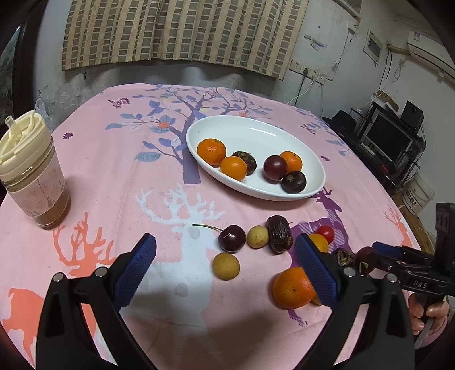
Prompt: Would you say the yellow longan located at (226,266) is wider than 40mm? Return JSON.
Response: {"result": false}

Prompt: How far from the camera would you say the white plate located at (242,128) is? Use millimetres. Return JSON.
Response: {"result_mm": 379}

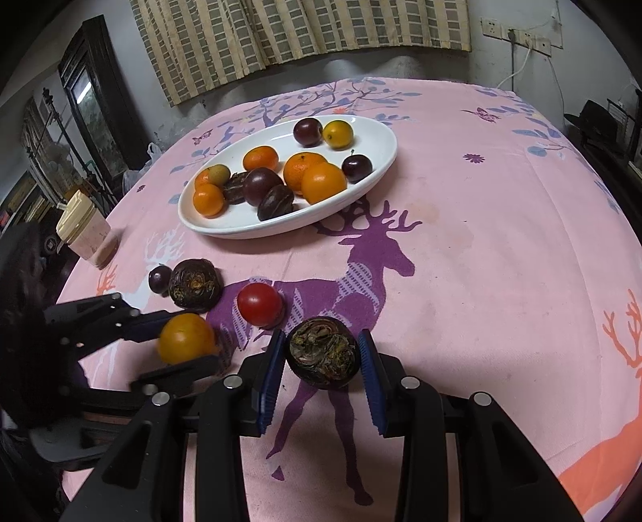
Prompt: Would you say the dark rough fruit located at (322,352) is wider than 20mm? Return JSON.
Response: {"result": true}

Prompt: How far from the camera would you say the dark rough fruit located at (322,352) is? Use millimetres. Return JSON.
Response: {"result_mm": 110}

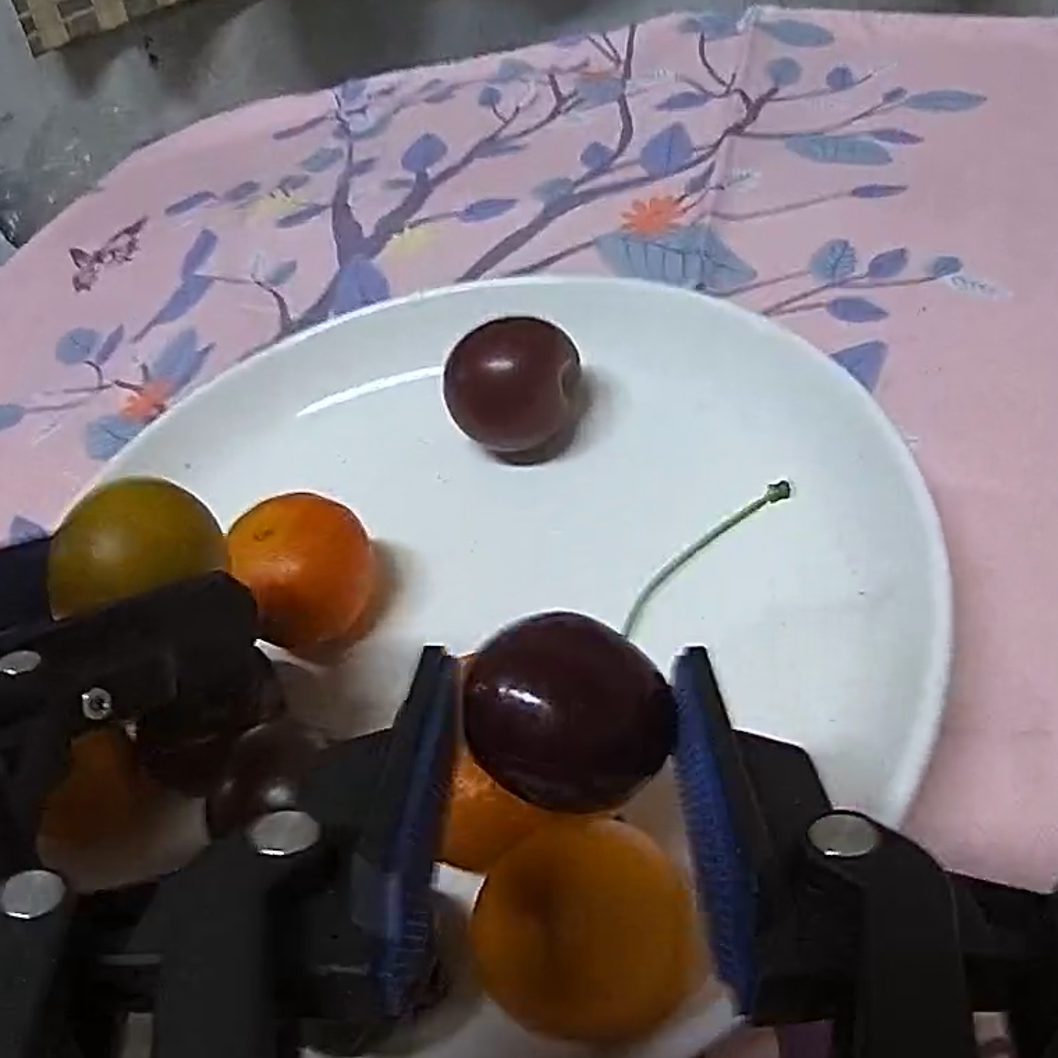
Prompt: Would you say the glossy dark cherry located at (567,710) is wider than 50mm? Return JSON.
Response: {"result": false}

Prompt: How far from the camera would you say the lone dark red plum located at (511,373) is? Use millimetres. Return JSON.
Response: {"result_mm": 241}

